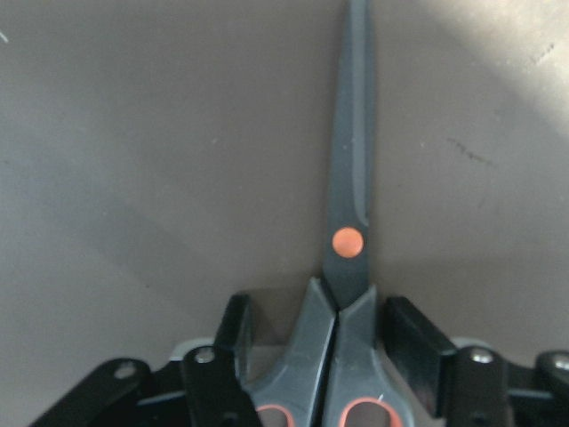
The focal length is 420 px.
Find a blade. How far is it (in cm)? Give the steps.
Position in the image: (347, 275)
Endpoints: (331, 153), (371, 155)
Span in pixels = sqrt((371 - 331)**2 + (155 - 153)**2) = 40 px
Real span ~ 1.3 cm
Depth = focal length * real span / span in pixels = 420 * 1.3 / 40 = 13.7 cm
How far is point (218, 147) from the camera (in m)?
0.14
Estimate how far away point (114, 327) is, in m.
0.15
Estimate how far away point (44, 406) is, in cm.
15.9
